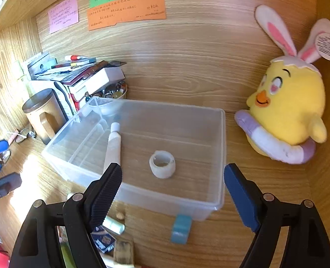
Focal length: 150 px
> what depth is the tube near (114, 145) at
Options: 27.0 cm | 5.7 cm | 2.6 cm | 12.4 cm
27.0 cm
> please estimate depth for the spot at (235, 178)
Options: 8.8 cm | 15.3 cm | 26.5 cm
8.8 cm
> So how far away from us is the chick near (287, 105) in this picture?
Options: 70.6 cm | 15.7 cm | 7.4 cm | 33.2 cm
15.7 cm
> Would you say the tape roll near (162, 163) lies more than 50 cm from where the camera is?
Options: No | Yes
No
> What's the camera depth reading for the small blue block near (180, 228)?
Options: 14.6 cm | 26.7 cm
14.6 cm
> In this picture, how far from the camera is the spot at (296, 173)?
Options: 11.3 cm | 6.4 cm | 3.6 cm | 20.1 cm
20.1 cm
